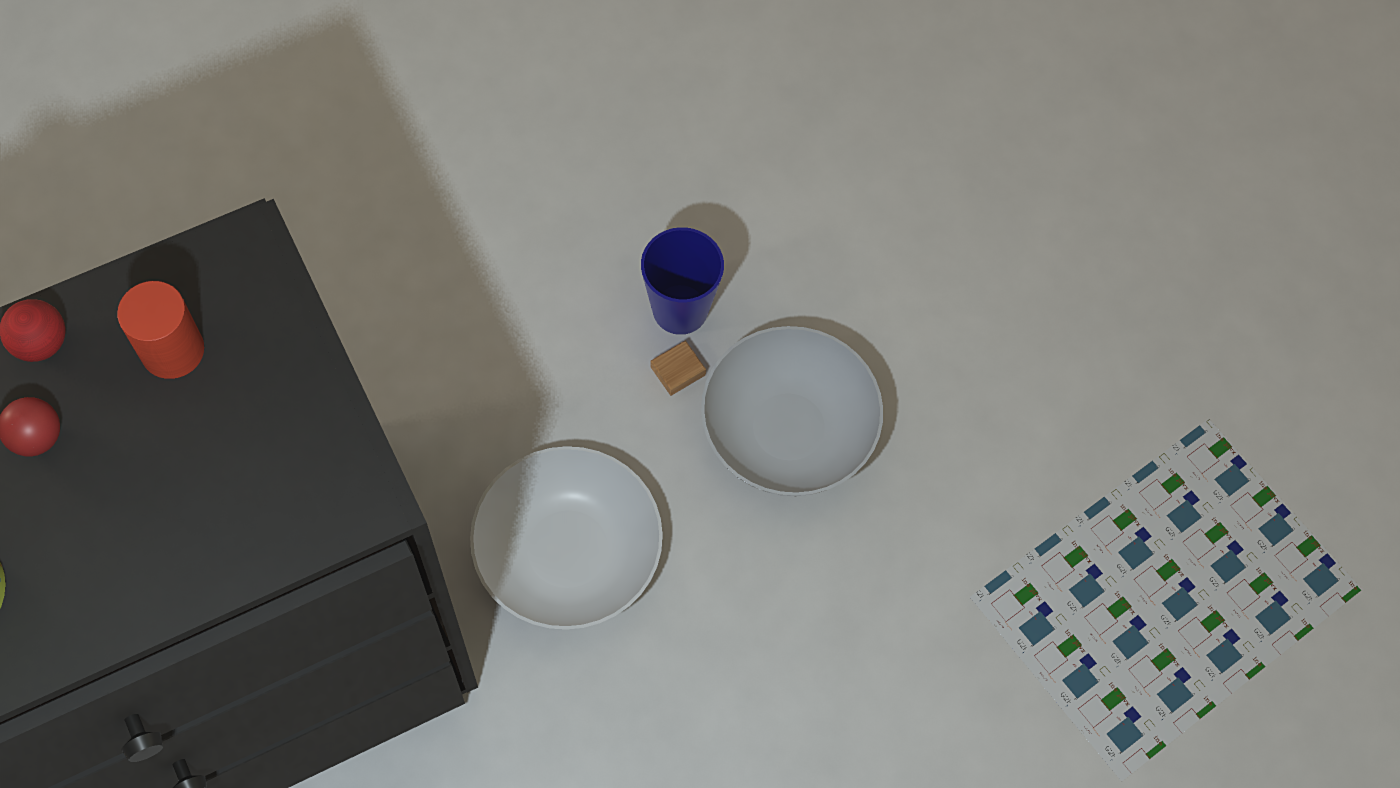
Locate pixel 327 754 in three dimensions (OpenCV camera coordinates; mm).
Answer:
(-316, 305, 1660)

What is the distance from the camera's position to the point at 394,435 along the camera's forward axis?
6.019ft

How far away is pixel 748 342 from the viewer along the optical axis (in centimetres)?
183.4

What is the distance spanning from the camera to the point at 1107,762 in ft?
5.698

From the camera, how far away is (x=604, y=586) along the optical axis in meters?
1.778

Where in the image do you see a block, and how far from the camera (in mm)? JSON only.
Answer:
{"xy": [678, 368], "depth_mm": 1849}

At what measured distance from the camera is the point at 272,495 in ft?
4.346

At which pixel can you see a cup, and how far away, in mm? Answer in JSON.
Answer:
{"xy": [681, 276], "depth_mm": 1884}

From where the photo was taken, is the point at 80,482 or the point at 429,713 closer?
the point at 80,482

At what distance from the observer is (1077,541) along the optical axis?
5.953ft

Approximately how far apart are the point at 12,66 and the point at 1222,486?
126.1cm

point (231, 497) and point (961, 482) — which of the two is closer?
point (231, 497)

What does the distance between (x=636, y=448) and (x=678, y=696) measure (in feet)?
0.785

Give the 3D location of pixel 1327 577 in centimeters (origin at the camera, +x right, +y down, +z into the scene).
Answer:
(57.9, 16.9, 180.8)

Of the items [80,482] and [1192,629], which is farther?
[1192,629]

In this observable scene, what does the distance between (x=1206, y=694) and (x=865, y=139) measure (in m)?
0.635

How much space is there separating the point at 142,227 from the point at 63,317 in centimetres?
55.9

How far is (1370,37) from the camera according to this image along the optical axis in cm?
203.3

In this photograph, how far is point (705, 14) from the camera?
6.628 feet
